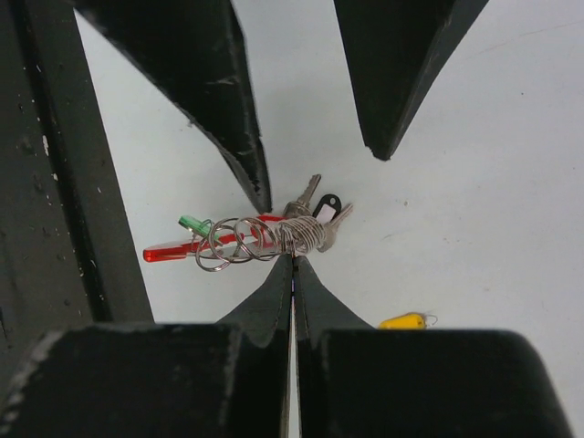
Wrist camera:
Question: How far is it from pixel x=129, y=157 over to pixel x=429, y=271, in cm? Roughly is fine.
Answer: 30 cm

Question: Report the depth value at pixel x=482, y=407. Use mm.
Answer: 30 mm

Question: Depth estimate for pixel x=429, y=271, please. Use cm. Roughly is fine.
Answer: 36 cm

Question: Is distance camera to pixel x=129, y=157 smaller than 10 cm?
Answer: No

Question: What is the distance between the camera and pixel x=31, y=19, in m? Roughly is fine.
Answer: 0.27 m

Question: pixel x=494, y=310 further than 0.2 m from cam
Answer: Yes

